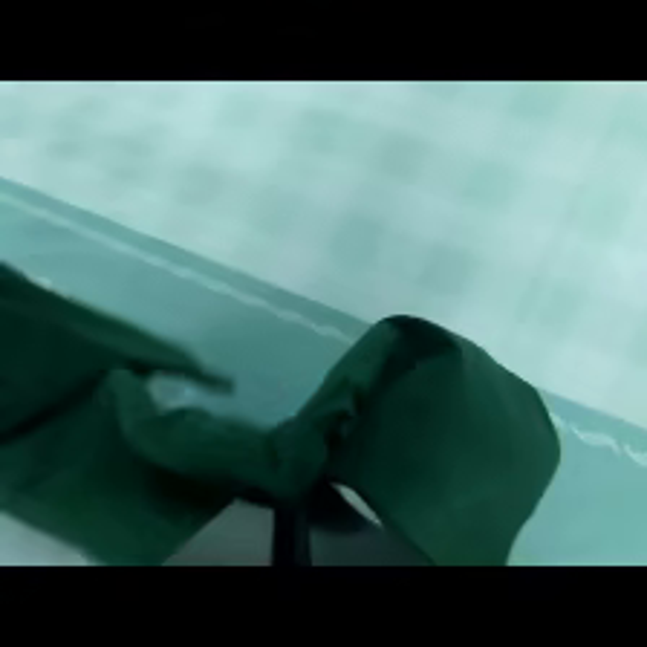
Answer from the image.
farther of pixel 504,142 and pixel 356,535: Pixel 504,142
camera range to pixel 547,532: 45.5 centimeters
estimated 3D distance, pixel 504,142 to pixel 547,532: 30.7 centimeters
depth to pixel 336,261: 55.0 centimeters
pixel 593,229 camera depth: 50.1 centimeters
